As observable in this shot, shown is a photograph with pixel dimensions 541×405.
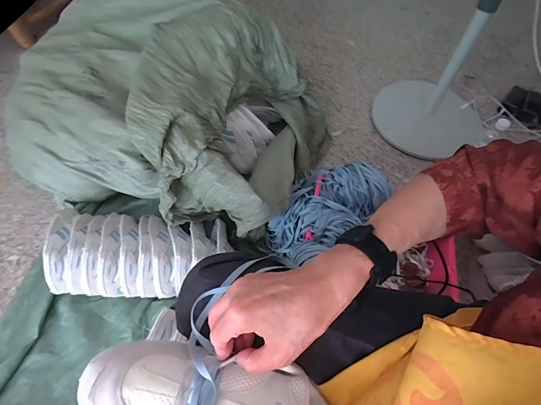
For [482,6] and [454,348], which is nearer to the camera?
[454,348]

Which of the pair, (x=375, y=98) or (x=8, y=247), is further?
(x=375, y=98)

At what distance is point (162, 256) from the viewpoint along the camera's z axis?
2.374ft

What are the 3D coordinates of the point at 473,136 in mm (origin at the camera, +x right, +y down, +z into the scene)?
(881, -285, 1277)

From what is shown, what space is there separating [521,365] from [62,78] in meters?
0.979

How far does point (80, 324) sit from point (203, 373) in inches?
24.52

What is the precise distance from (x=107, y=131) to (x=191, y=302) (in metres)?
0.494

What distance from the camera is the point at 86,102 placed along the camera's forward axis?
73.6 centimetres

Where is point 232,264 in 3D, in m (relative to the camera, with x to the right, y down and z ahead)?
(-0.047, 0.079, 0.407)

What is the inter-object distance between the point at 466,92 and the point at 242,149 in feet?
4.310

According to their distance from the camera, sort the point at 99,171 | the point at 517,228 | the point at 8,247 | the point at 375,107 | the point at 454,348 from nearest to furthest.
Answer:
1. the point at 454,348
2. the point at 517,228
3. the point at 99,171
4. the point at 8,247
5. the point at 375,107

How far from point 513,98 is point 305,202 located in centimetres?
136.8

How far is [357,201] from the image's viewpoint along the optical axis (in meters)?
0.811

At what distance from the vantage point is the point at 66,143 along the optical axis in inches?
30.78

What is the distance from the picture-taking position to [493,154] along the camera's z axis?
313mm

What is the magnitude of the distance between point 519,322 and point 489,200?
12.2 cm

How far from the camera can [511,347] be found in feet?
0.700

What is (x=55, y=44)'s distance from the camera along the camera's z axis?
2.811 feet

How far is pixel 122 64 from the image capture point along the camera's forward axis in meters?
0.812

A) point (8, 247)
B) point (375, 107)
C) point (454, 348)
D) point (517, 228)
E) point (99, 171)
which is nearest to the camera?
point (454, 348)

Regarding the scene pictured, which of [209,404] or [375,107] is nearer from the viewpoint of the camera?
[209,404]

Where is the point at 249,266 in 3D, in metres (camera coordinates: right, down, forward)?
(-0.026, 0.081, 0.404)

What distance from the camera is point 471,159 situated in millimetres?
311
